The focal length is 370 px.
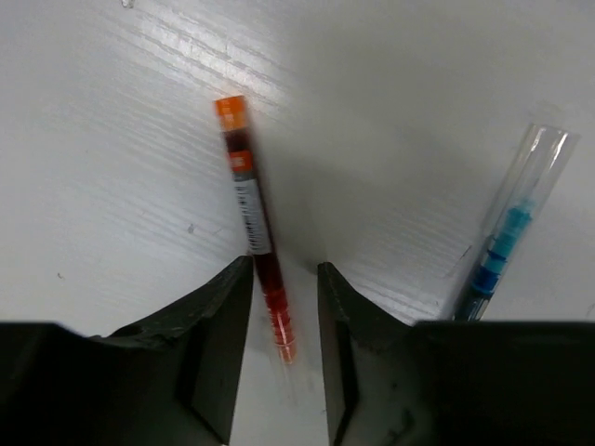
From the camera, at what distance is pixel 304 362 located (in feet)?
0.56

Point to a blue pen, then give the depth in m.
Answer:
(507,242), 0.140 m

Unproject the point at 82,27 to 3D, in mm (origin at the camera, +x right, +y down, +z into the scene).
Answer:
(-72, -66, 120)

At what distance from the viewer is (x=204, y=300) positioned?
0.316ft

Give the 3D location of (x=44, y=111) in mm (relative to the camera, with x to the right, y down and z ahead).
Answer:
(-92, -42, 131)

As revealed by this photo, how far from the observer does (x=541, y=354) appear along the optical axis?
32mm

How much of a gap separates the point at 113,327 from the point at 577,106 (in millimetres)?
207

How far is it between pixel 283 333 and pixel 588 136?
139 millimetres

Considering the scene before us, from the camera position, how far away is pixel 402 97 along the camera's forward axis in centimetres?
12.5

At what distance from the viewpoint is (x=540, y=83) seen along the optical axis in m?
0.12

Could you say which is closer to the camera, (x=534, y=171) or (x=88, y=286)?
(x=534, y=171)

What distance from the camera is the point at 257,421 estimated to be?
0.19 meters

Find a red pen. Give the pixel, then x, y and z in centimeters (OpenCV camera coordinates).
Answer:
(253, 209), at (-1.7, -0.6, 13.8)

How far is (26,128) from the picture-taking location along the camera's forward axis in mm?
134

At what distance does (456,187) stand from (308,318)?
3.23 inches

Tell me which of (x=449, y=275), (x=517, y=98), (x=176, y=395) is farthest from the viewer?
(x=449, y=275)

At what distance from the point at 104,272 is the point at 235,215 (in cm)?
6.5

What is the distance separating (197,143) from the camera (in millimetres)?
134

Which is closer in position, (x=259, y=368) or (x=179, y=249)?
(x=179, y=249)
